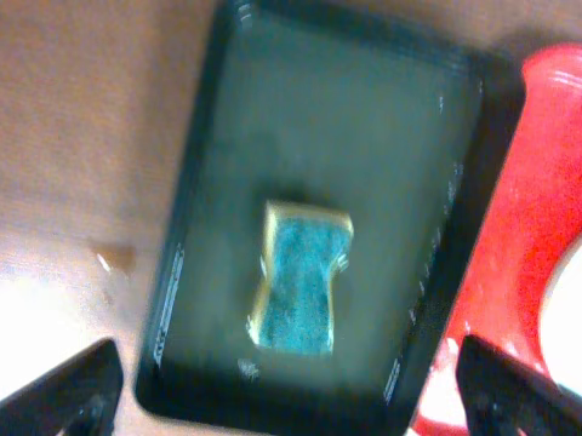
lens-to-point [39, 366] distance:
28.2 centimetres
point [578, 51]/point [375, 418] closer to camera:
Point [578, 51]
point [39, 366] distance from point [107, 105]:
19.2 centimetres
